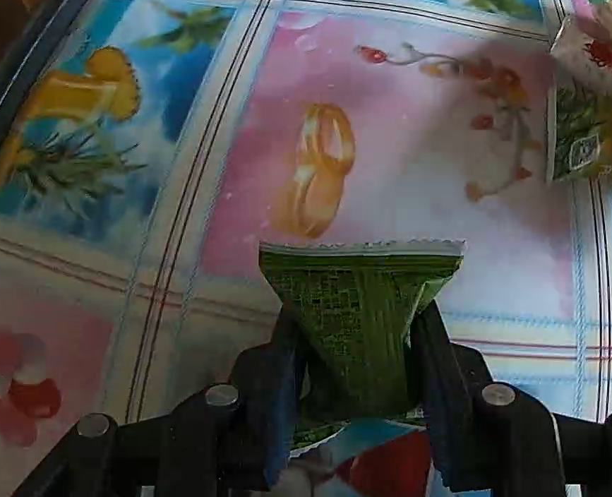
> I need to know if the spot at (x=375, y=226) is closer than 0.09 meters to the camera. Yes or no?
no
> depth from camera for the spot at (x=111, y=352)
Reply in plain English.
It's roughly 0.130 meters from the lens.
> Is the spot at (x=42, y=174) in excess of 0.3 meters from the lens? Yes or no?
no
